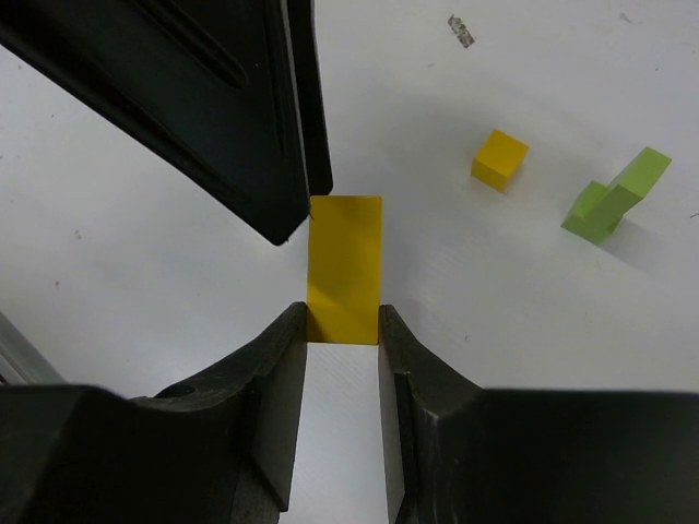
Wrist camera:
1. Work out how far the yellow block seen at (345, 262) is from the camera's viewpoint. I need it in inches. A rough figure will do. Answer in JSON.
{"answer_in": 6}
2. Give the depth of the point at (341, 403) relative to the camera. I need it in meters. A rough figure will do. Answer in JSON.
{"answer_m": 0.27}
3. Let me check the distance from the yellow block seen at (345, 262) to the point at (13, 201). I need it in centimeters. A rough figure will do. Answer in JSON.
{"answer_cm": 36}
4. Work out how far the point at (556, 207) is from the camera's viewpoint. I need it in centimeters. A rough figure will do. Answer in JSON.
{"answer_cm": 28}
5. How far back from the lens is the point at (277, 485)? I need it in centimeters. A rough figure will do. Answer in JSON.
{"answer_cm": 9}
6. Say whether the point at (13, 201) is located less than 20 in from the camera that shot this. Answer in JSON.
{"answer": true}
